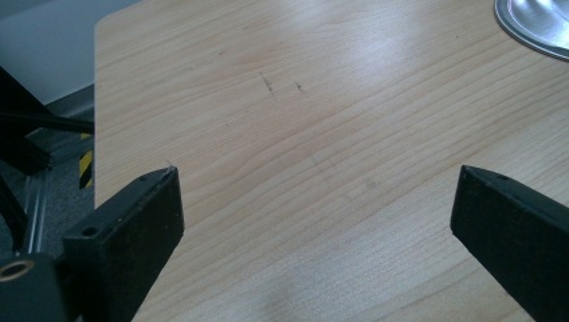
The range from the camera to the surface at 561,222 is 0.062 metres.
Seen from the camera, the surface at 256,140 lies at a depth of 0.205 metres.
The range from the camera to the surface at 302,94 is 0.223 metres.
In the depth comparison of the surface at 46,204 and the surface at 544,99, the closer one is the surface at 544,99.
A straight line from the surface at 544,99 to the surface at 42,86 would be 1.599 metres long.
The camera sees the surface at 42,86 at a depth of 1.219 metres.
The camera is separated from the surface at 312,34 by 0.266 metres.
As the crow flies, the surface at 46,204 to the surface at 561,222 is 1.348 metres.
